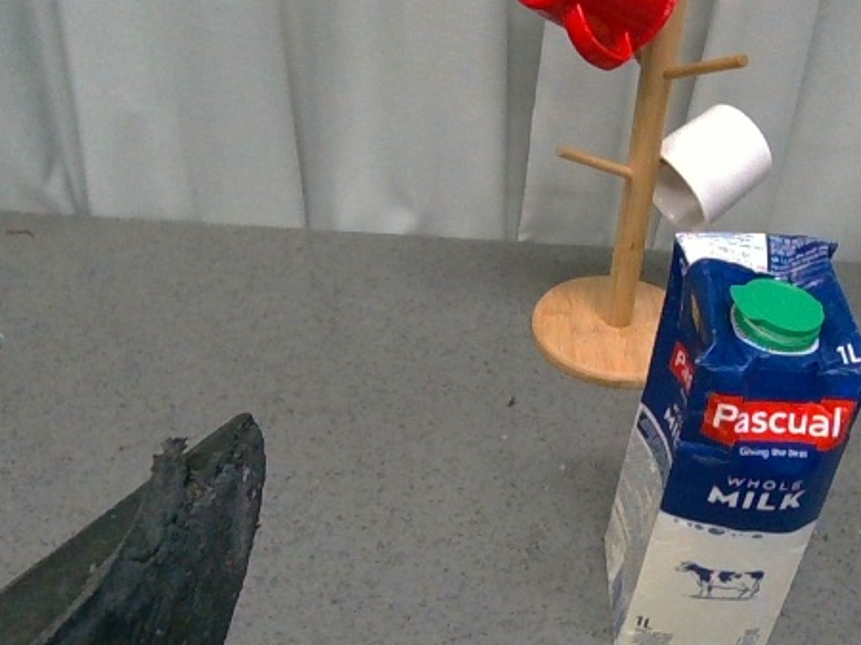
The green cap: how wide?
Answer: Around 3.4 centimeters.
